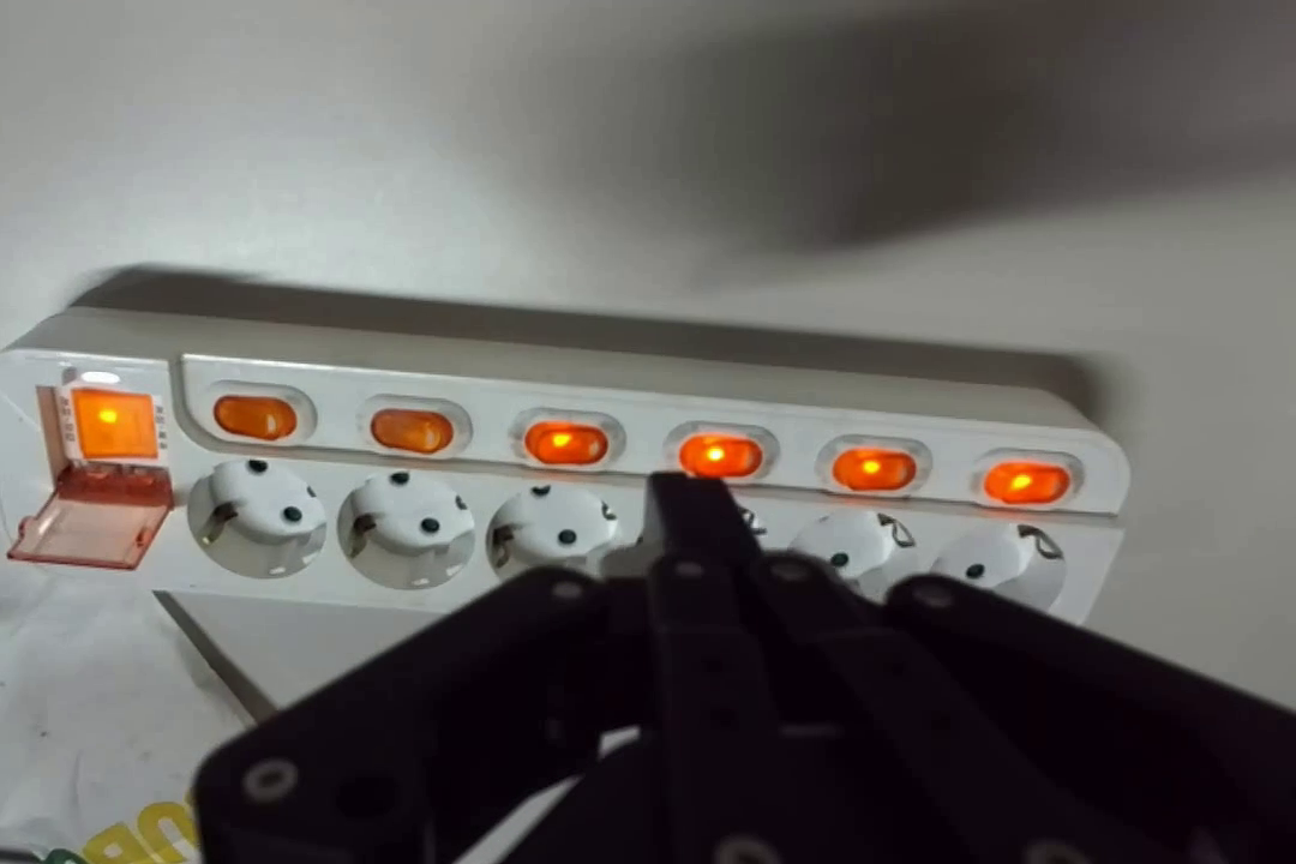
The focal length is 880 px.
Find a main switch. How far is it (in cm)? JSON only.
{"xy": [115, 421], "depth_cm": 24.0}
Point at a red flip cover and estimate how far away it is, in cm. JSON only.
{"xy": [93, 528], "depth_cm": 23.6}
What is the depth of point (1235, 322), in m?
0.257
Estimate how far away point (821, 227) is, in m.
0.246
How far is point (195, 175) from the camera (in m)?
0.243
